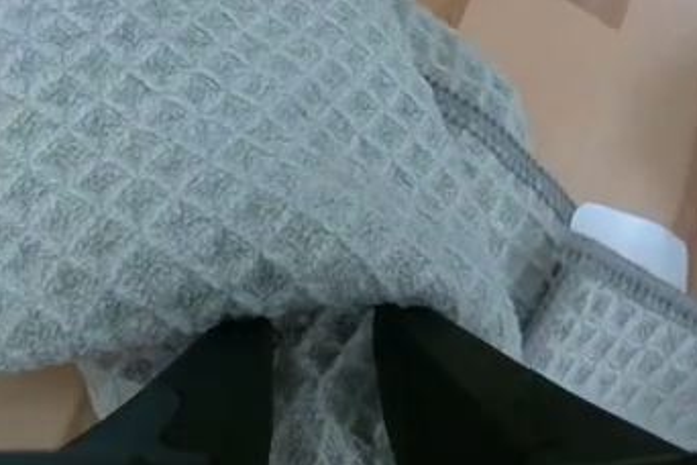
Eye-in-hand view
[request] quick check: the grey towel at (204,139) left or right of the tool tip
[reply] left
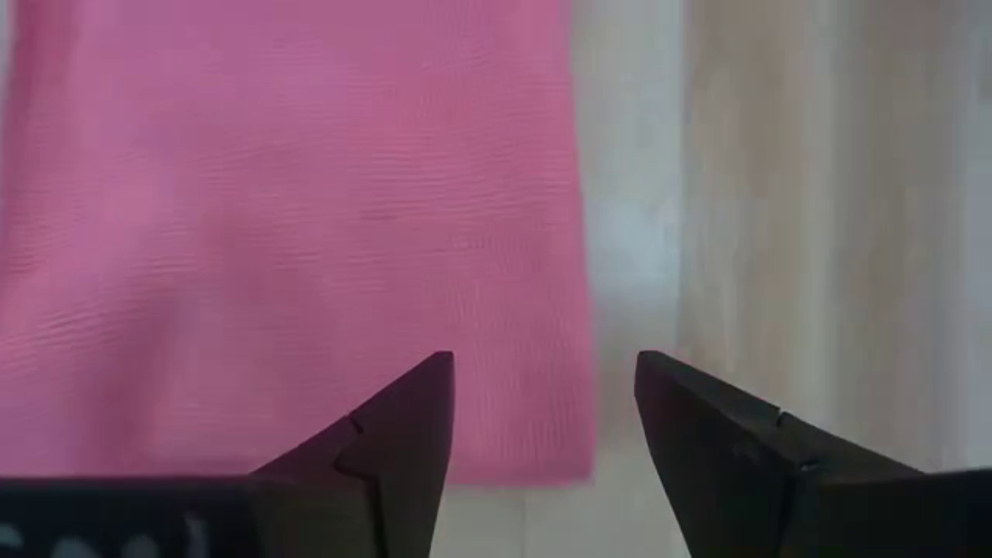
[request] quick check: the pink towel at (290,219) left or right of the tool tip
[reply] left
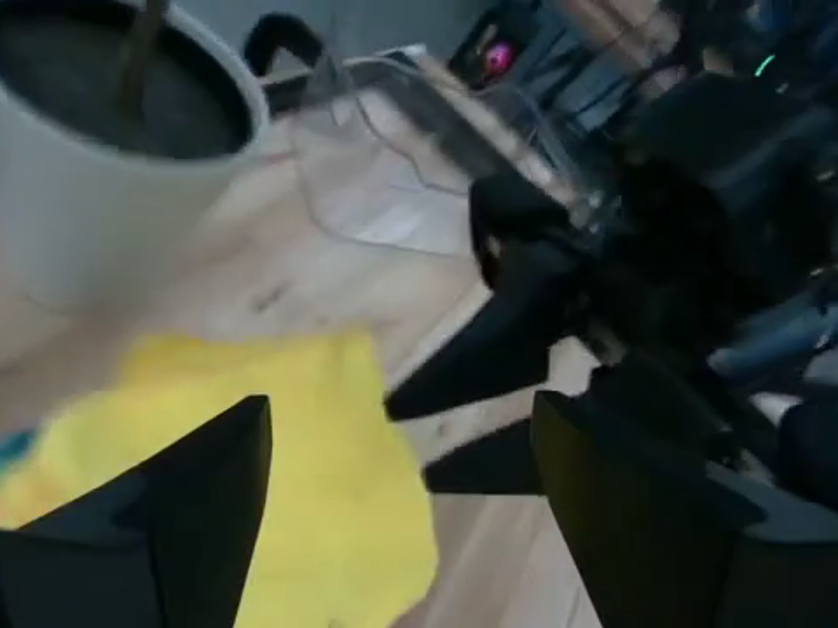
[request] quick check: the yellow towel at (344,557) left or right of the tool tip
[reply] left
